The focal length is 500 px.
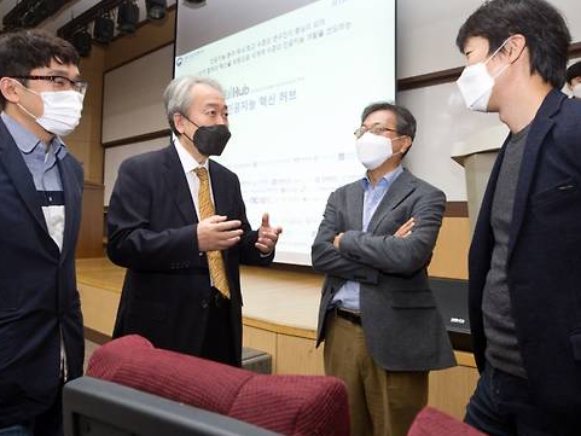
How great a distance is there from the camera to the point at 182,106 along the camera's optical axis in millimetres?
1587

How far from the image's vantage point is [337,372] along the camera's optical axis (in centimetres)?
173

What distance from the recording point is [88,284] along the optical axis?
3.92 m

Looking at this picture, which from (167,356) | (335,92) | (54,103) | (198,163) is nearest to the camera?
(167,356)

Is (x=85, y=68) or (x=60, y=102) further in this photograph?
(x=85, y=68)

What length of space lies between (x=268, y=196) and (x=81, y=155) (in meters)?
4.07

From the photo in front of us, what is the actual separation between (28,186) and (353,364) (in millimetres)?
1131

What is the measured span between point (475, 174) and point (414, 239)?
17.7 inches

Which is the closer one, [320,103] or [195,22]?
[320,103]

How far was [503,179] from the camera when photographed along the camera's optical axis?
1.13 metres

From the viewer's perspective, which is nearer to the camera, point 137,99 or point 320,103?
point 320,103

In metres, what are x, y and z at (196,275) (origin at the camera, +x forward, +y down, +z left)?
(1.45, 0.17, 0.28)

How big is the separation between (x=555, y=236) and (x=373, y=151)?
0.93 meters

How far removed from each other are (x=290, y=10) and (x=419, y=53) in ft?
3.40

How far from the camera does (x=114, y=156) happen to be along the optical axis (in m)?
6.64

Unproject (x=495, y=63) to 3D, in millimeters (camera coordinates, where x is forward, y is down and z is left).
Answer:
(1147, -354, -468)

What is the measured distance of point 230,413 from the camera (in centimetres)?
55

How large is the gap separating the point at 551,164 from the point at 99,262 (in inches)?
209

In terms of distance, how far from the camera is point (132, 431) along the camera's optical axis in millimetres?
577

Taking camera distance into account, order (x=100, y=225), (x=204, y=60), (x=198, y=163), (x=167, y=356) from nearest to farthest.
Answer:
(x=167, y=356) < (x=198, y=163) < (x=204, y=60) < (x=100, y=225)

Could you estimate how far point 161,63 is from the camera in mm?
5850

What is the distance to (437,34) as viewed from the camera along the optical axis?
3.43 m

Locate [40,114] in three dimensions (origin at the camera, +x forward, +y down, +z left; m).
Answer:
(1.22, -0.26, 0.63)
